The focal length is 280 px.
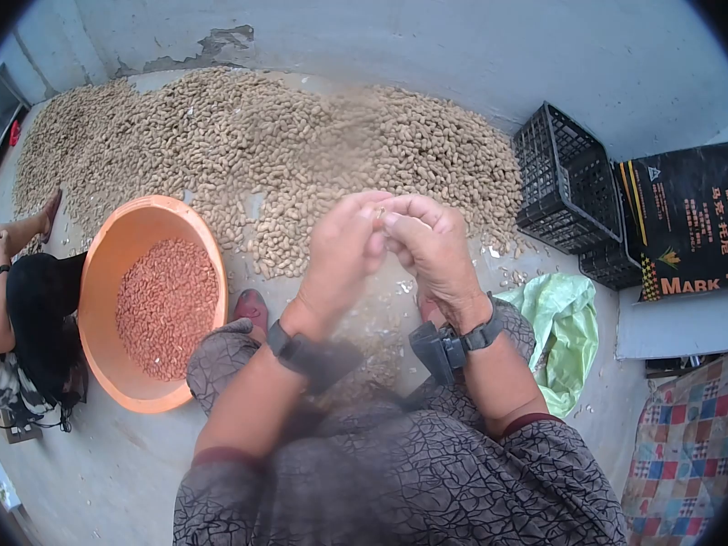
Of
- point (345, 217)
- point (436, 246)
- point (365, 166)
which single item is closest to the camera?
point (436, 246)

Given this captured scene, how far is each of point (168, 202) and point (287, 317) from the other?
1.714 feet

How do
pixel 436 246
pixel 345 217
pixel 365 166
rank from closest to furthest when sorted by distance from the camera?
pixel 436 246 → pixel 345 217 → pixel 365 166

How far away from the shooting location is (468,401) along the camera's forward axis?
1.160ft

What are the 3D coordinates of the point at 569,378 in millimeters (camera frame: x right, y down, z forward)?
(600, 303, 613)

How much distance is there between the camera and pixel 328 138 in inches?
28.24

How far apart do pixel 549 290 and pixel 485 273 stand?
10.26 inches

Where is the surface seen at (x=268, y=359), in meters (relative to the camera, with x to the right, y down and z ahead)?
(-0.086, 0.078, 0.235)

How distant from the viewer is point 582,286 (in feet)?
1.875

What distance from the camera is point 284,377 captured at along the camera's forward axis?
23.4 cm

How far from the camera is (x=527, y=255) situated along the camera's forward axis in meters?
0.848

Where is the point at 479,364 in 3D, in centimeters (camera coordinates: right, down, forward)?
(12.5, 9.8, 27.4)

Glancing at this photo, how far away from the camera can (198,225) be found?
527 millimetres

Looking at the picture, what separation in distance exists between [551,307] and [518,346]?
0.342 m

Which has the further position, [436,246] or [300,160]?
[300,160]

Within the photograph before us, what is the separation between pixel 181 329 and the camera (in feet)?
1.953

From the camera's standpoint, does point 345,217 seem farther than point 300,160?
No

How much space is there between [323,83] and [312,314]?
41.60 inches

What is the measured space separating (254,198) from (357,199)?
1.980ft

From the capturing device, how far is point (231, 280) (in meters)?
0.695

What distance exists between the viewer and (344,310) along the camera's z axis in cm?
25.0

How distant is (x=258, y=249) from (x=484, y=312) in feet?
2.024
